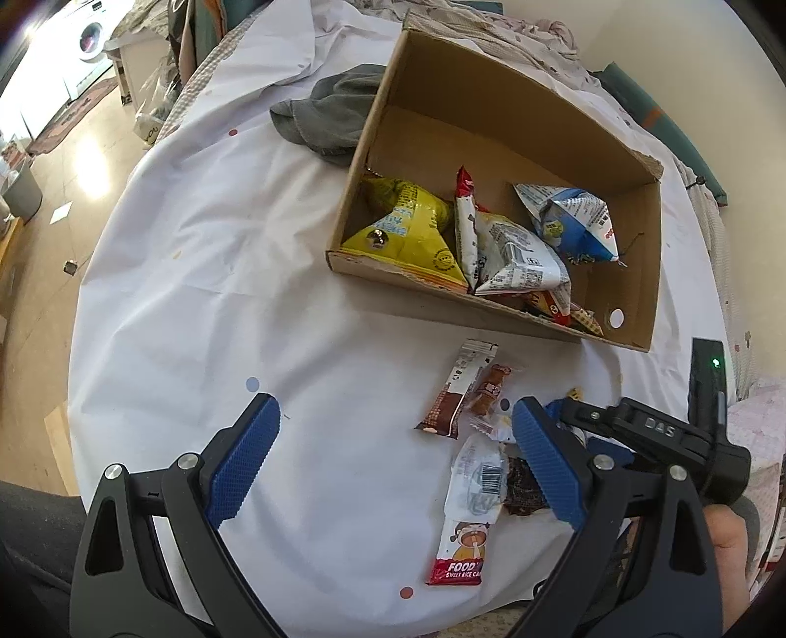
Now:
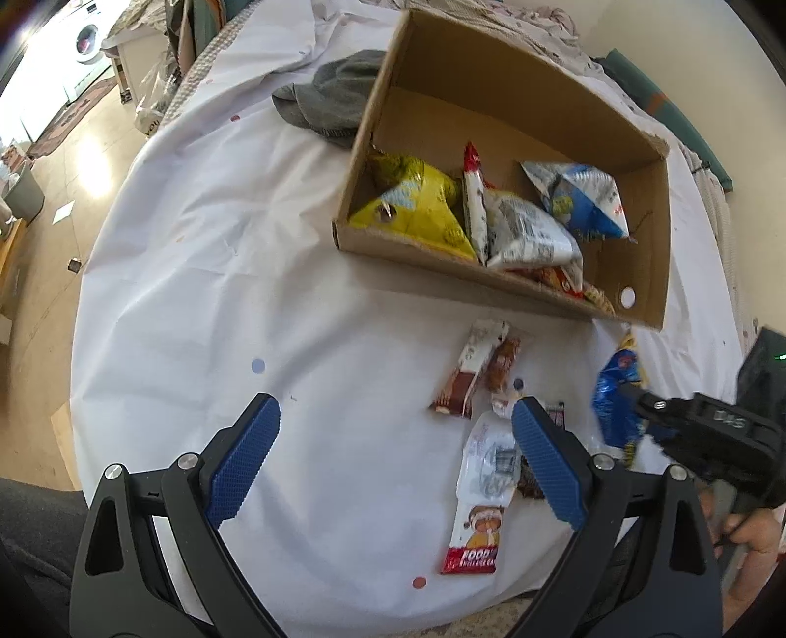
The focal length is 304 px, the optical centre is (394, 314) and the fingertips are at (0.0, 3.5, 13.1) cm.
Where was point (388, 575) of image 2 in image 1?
[379, 584]
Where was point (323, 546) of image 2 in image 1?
[316, 554]
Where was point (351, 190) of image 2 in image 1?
[345, 214]
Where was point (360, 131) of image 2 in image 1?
[354, 160]
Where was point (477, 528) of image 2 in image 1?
[463, 541]
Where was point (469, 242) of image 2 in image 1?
[459, 267]
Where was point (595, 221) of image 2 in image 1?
[585, 245]
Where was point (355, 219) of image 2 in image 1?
[348, 245]
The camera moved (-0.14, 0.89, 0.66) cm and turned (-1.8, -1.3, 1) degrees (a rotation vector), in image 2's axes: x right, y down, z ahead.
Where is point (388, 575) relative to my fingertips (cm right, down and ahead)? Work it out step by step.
Match in image 1: (379, 584)
Lens distortion: too large to triangulate
Depth by eye ≈ 14.8 cm
Right of the camera ≈ -0.4 cm
Down from the camera ≈ 17.6 cm
Offset = (right, down, depth) − fingertips = (-0.4, 17.6, 14.8) − (0.0, 3.5, 13.1) = (-0.4, 14.1, 1.7) cm
Between the fingers? no
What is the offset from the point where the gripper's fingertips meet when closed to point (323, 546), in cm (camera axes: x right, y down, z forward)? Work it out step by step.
Match in image 1: (316, 554)
Lens distortion: too large to triangulate
Depth by eye ≈ 15.0 cm
Right of the camera ≈ -4.6 cm
Down from the camera ≈ 15.1 cm
Offset = (right, down, depth) − fingertips = (-4.6, 15.1, 15.0) − (0.0, 3.5, 13.1) = (-4.6, 11.6, 1.9) cm
Between the fingers? no
